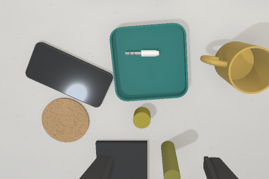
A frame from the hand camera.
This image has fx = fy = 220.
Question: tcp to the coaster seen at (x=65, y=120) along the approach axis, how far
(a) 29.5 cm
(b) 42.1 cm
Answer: a

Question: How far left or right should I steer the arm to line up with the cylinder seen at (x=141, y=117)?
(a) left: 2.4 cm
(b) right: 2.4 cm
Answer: a

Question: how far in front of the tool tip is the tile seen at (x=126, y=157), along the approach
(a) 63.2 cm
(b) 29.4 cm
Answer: b

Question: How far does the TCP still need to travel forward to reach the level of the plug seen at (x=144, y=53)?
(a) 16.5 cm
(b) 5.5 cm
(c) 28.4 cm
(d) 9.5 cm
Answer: c

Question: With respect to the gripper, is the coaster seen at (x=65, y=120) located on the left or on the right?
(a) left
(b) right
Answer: a

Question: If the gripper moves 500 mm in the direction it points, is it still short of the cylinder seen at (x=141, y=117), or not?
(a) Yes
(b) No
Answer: b

